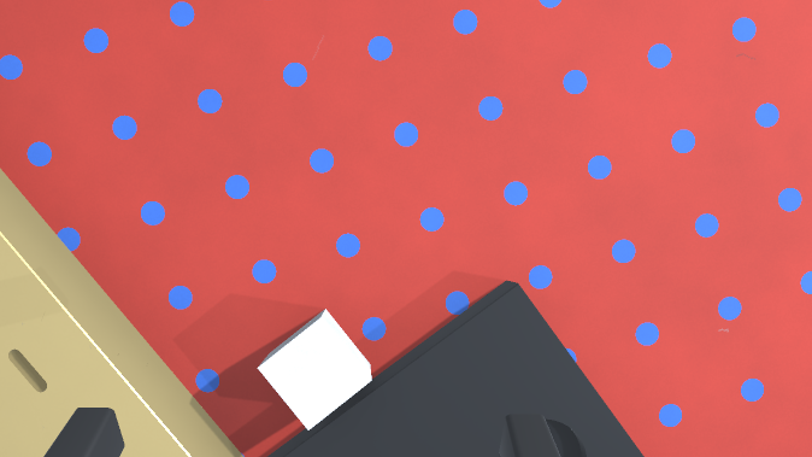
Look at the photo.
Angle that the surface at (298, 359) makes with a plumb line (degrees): 90 degrees
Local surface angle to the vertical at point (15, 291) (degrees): 90 degrees
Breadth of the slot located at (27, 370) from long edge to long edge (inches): 0.2 in
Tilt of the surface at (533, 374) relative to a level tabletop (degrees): 0 degrees
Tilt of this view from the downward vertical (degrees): 5 degrees
